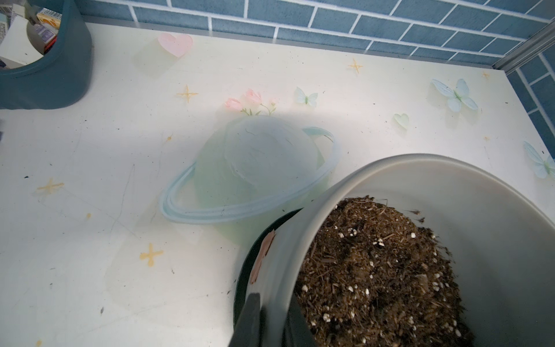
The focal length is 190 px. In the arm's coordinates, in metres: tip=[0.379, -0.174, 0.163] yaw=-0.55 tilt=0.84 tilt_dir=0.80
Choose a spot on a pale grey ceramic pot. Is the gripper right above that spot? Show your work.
Pale grey ceramic pot: pixel (496, 233)
Spot straight below the gripper: (271, 295)
Offset right in the picture ≈ 0.157 m
Offset up in the picture ≈ 0.031 m
Picture right, in the arm's axes = (cos(yaw), sin(yaw)) = (cos(-0.55), sin(-0.55)) = (0.853, -0.523)
Picture up, in the arm's axes = (-sin(yaw), cos(yaw)) = (0.523, 0.853)
Move = offset right · picture right + offset up · picture up = 0.157 · (0.853, -0.523) + 0.031 · (0.523, 0.853) = (0.150, -0.056) m
New position = tip + move = (0.379, -0.174) + (0.150, -0.056) = (0.529, -0.230) m
Distance to move = √(0.150² + (-0.056)²) = 0.160 m
Lined up (within 0.02 m)? 0.160 ≥ 0.02, so no
